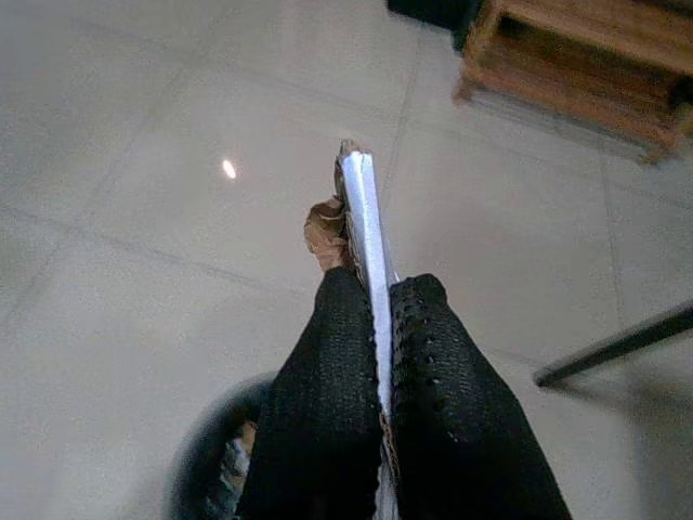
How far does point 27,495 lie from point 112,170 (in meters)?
0.569

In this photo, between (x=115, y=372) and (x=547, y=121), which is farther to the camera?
(x=547, y=121)

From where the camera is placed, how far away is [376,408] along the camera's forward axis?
0.061 m

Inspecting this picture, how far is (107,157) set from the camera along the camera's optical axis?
0.887 metres

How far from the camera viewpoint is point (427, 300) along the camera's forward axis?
77 mm

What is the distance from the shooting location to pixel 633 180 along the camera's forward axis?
102.7cm

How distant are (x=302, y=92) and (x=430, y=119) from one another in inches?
12.18

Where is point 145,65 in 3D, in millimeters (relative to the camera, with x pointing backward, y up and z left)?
(-1019, 444, 473)

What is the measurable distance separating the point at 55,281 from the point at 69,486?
335 mm

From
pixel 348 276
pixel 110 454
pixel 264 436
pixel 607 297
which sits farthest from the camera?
pixel 607 297

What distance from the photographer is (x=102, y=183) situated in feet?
2.819

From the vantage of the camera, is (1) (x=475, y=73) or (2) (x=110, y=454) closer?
(2) (x=110, y=454)

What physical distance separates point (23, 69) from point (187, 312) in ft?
2.334

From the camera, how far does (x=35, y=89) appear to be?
0.946 m

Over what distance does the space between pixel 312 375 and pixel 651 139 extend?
1217 mm

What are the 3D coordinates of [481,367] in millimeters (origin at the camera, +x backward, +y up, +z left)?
(-66, -17, -20)

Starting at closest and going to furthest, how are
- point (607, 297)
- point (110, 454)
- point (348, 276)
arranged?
1. point (348, 276)
2. point (110, 454)
3. point (607, 297)

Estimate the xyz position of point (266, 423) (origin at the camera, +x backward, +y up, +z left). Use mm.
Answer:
(-63, -24, 12)

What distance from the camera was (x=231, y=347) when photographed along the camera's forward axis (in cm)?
73.0

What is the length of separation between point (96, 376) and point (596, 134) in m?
1.198

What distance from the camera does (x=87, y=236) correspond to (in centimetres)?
80.3

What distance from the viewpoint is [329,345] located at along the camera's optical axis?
0.220 ft

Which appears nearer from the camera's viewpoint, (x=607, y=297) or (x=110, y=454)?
(x=110, y=454)
